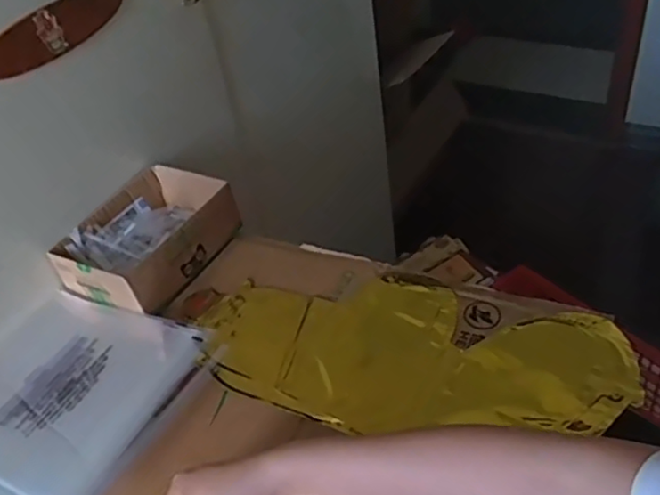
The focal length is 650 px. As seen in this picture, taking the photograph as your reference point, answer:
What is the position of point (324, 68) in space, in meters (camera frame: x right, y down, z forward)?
(-0.011, -0.370, 1.339)

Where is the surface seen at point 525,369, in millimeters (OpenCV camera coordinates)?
(192, 119, 626)

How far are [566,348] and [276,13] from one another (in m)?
0.865

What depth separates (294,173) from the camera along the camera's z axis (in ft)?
4.689

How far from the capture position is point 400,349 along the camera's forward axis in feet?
2.178

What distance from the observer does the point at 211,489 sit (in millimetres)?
484

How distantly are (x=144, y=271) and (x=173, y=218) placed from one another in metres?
0.148

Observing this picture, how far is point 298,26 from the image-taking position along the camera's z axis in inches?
49.91

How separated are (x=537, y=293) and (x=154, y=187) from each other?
2.210 ft

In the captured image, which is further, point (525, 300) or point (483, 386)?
point (525, 300)

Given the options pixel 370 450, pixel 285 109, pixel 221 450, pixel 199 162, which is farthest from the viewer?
pixel 285 109

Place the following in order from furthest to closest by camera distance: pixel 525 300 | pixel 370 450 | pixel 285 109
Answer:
pixel 285 109 → pixel 525 300 → pixel 370 450

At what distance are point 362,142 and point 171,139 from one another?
628 mm

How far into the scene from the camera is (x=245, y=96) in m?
1.299

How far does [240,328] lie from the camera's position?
0.712 meters

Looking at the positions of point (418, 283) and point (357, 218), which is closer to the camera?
point (418, 283)

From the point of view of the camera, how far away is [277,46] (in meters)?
1.279

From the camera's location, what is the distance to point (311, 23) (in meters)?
1.270

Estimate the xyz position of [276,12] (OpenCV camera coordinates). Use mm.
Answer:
(-100, -441, 1221)

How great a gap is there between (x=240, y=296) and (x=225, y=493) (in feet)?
0.968

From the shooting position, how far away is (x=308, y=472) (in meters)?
0.477

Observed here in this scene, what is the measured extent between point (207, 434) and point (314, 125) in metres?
0.905

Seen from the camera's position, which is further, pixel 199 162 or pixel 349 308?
pixel 199 162
